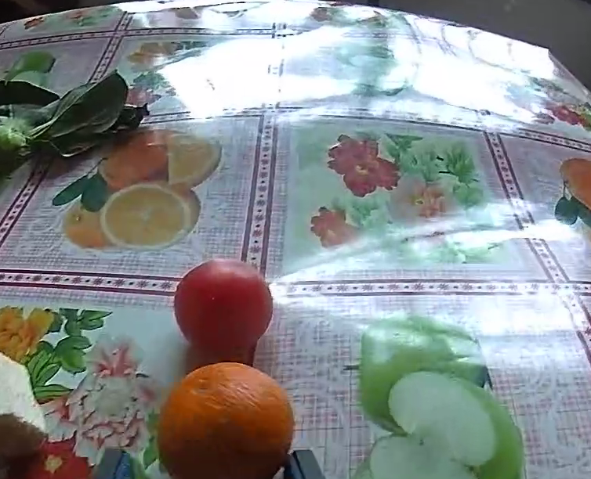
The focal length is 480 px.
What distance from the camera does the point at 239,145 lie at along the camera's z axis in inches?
9.70

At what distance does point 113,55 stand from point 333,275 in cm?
25.7

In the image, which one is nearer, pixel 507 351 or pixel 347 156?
pixel 507 351

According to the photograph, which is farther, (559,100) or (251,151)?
(559,100)

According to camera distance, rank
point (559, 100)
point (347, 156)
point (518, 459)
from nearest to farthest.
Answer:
1. point (518, 459)
2. point (347, 156)
3. point (559, 100)

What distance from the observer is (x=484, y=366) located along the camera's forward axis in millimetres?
143

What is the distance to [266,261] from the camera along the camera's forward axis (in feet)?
0.62

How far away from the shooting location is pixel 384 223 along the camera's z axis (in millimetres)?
207

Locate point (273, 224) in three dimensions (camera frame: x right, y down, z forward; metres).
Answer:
(-0.009, -0.006, 0.206)

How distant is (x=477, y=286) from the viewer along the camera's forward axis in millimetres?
174

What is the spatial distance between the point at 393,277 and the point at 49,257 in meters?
0.14

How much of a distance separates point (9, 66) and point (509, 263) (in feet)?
1.23

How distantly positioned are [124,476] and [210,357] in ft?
0.20

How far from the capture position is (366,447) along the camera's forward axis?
0.12m

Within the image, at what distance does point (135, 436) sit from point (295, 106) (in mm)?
202

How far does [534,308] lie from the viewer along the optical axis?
16.2cm

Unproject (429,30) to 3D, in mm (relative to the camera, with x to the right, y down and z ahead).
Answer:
(116, -176, 365)

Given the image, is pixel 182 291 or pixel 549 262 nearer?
pixel 182 291

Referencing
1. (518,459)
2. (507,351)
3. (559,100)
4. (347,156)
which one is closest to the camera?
(518,459)

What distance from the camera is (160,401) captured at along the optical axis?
0.14 m

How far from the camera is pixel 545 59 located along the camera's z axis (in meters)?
0.38

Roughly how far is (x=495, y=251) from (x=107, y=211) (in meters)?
0.17

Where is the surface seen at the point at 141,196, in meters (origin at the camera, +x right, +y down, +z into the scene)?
(-0.072, -0.022, 0.220)
